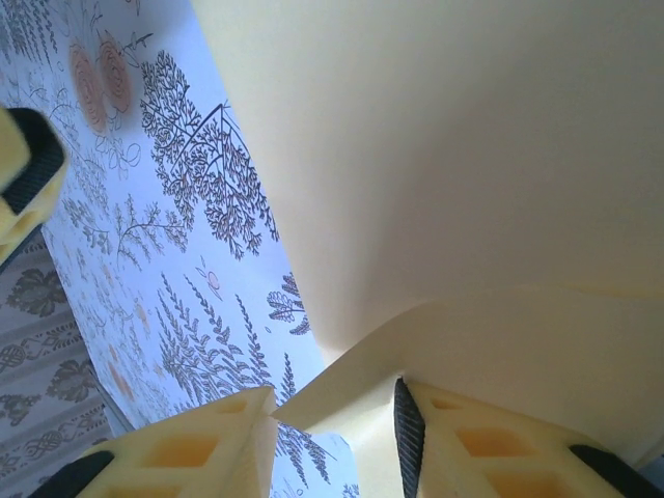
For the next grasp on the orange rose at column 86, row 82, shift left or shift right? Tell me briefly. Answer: left
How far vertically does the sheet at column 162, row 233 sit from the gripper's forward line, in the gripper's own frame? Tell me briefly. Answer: Target offset 0.1 inches up.
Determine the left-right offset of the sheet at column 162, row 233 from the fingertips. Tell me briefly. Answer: 3.0 inches left, approximately.
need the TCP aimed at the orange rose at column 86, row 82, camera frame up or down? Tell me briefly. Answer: Up in the wrist-cam view.
